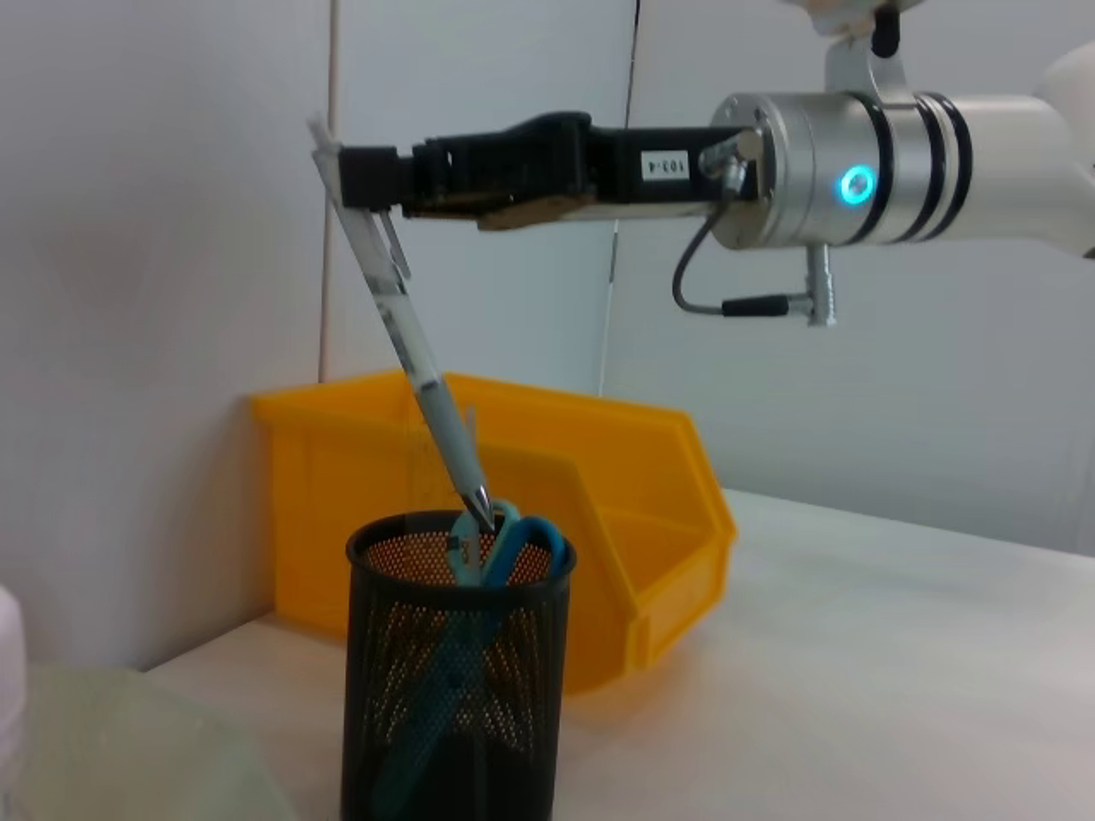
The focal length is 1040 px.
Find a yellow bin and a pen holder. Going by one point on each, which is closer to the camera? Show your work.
Yellow bin: at (618, 471), depth ≈ 57.5 cm
Pen holder: at (454, 667), depth ≈ 34.6 cm
Depths: 34.6 < 57.5
Closer to the camera: pen holder
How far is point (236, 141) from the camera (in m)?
0.49
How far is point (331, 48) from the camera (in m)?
0.54
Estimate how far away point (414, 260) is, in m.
0.64
